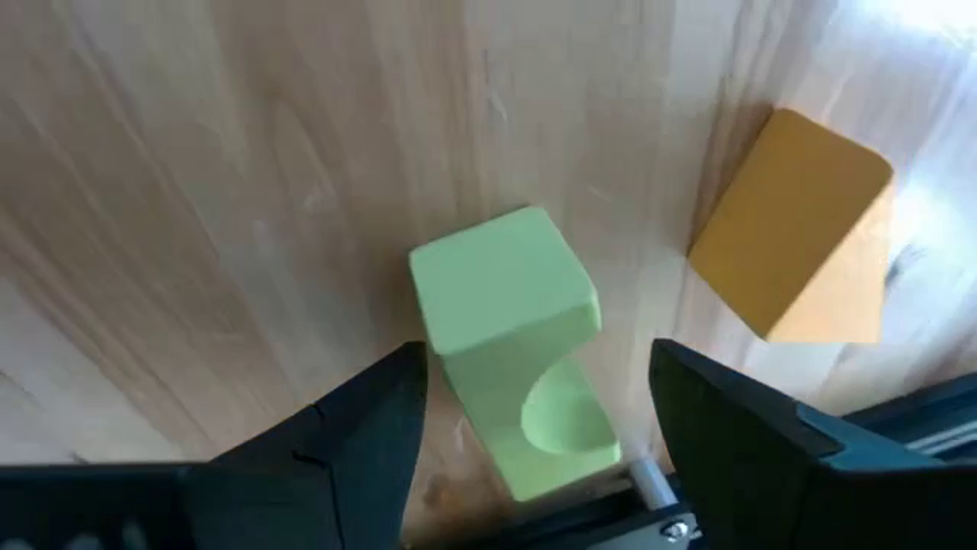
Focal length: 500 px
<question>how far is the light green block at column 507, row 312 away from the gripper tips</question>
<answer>It's 3.1 centimeters.</answer>
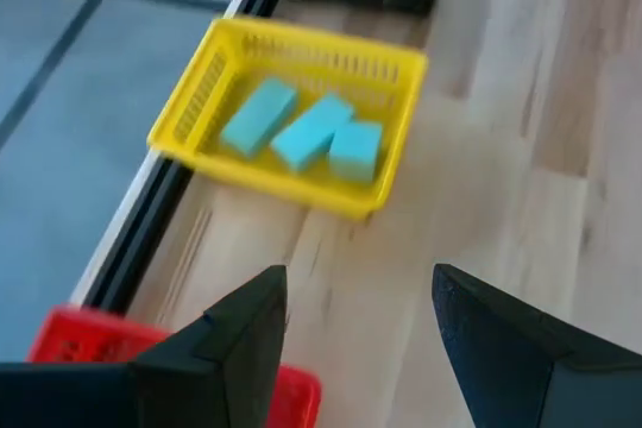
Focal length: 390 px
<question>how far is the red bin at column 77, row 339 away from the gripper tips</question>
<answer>It's 20.1 centimeters.</answer>
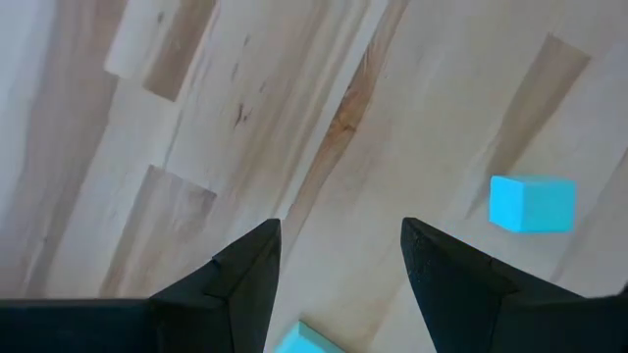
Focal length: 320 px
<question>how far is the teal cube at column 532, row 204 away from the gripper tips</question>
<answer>It's 12.3 centimeters.</answer>
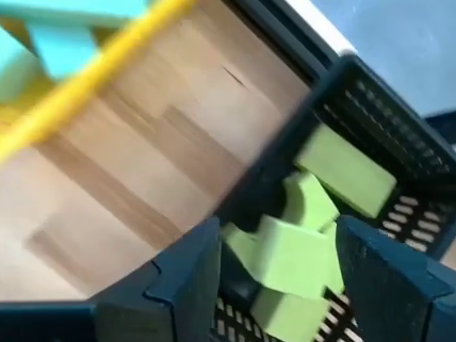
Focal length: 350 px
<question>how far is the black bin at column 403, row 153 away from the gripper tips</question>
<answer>It's 13.4 centimeters.</answer>
